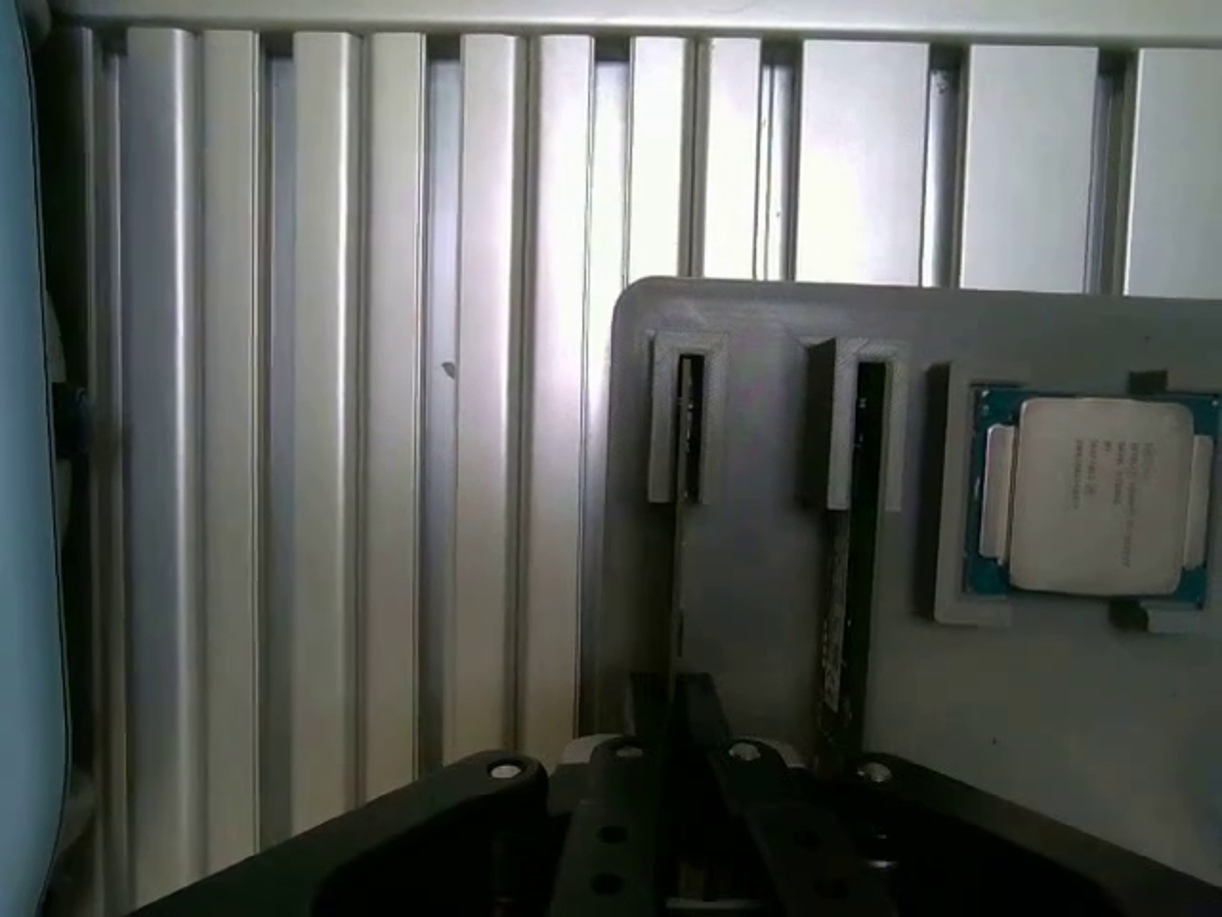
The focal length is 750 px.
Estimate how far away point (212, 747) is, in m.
0.188
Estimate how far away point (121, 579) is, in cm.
18.6
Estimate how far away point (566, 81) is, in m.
0.179
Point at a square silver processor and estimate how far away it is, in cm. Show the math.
Position in the image: (1104, 488)
Edges: (1102, 595), (1115, 399)
Size in the image = √((1115 - 1102)² + (595 - 399)²) = 196 px
Actual size ≈ 4.3 cm
Depth = focal length · actual size / size in the image = 750 · 4.3 / 196 = 16.5 cm
